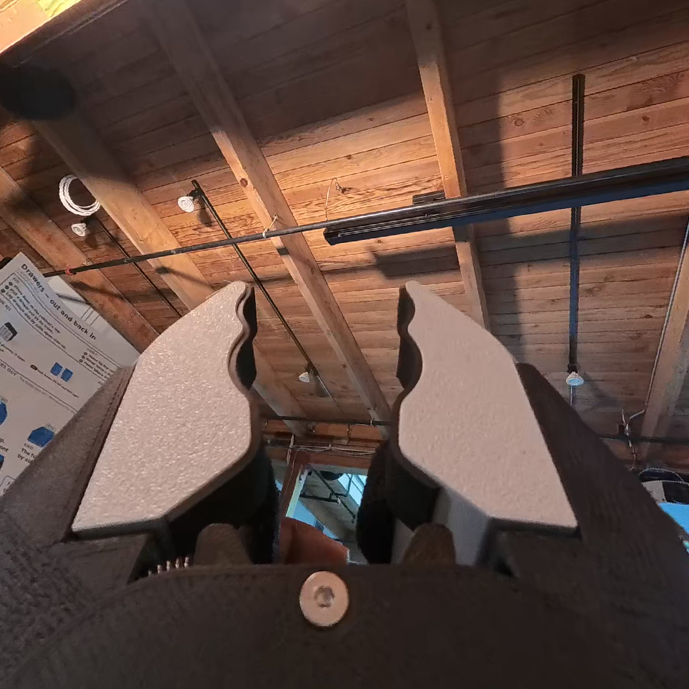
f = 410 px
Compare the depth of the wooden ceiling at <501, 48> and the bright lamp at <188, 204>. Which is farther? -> The bright lamp
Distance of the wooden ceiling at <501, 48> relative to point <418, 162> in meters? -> 0.70 metres
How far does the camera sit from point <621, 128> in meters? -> 2.09 metres
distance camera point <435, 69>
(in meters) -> 1.83 metres
